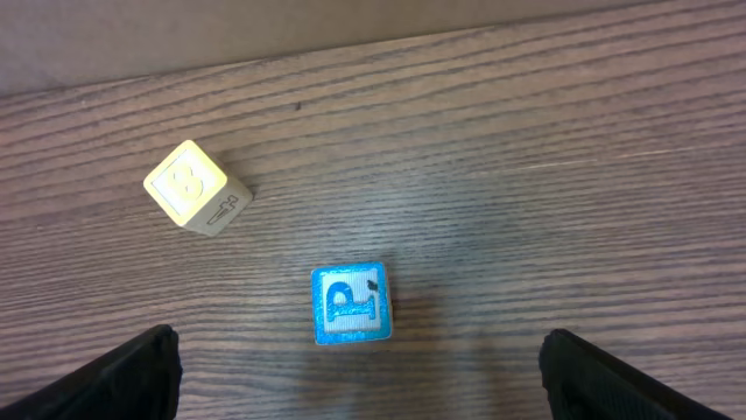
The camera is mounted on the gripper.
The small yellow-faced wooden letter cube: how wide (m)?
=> 0.041
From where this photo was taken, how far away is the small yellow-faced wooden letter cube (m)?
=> 0.166
